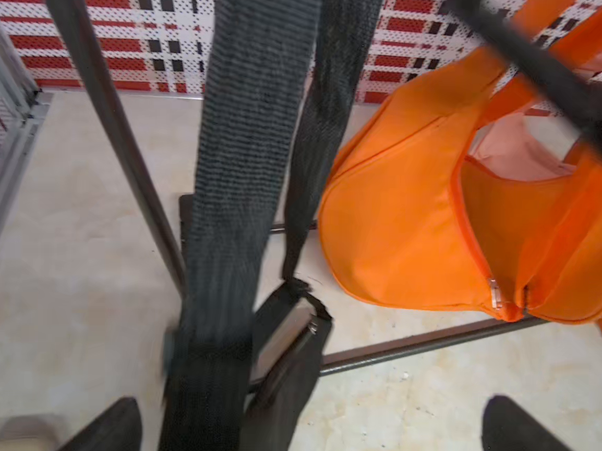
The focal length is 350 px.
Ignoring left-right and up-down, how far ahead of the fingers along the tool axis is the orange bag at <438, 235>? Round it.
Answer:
26 centimetres.
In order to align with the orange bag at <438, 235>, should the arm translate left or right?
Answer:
Right.
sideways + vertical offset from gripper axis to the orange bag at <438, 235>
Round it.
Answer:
Right: 14 centimetres, down: 10 centimetres.
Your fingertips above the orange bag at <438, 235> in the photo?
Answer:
No.
